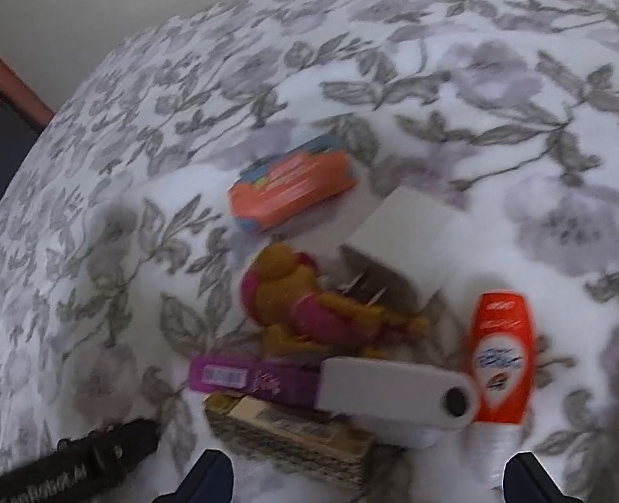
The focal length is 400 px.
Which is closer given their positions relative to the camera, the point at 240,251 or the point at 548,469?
the point at 548,469

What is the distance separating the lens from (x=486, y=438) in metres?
0.123

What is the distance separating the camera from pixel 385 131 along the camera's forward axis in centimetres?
23.2

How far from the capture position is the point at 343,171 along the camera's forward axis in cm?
20.8

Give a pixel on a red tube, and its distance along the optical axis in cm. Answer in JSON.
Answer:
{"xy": [500, 355], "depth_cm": 13.2}

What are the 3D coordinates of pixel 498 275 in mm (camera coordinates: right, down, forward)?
(84, 8, 165)

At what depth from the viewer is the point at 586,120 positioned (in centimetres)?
18.5

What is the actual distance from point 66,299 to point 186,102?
0.682 ft

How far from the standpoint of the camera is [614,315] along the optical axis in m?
0.135

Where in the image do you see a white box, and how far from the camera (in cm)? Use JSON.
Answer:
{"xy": [410, 237], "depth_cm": 16.0}

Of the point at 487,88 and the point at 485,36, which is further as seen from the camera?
the point at 485,36

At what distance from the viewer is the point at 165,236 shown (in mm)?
268

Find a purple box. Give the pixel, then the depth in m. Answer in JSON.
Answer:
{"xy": [253, 376], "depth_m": 0.178}

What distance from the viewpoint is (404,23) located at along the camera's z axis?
0.294 meters

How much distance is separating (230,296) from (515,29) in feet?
0.920

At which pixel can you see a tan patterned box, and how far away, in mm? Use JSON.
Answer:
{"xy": [292, 440], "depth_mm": 141}

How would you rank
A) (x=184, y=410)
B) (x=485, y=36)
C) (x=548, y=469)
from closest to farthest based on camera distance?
(x=548, y=469) < (x=184, y=410) < (x=485, y=36)

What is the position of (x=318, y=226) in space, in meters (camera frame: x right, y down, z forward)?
(0.005, -0.014, 0.218)

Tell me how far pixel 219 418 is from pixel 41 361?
22.3cm

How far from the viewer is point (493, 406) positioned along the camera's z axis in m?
0.124

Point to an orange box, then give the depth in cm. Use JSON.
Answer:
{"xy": [292, 182], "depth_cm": 21.5}

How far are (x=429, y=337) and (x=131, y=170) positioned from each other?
0.304 m
